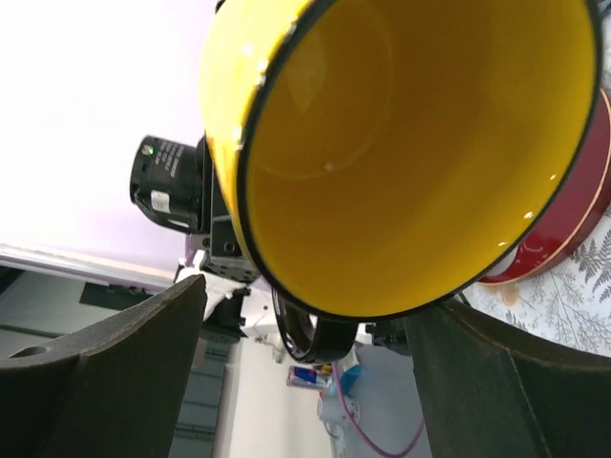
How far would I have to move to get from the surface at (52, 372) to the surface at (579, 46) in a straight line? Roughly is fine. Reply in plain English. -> 12 cm
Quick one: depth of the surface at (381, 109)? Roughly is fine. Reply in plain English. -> Around 14 cm.
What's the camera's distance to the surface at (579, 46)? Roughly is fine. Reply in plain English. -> It's 8 cm away.
